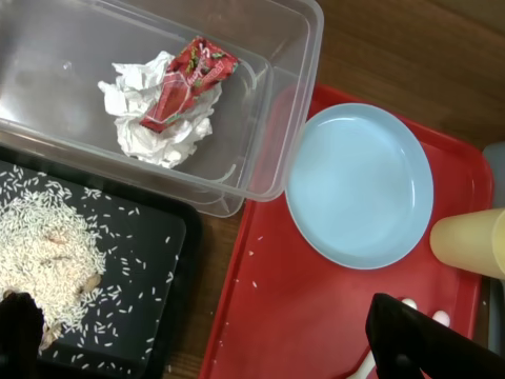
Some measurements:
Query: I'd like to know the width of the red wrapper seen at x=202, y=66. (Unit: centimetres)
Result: 3.9
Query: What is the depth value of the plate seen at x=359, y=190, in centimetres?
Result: 39.4
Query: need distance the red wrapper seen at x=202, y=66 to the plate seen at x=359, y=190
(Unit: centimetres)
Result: 22.5
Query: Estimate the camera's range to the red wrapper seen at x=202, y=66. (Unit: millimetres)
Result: 351
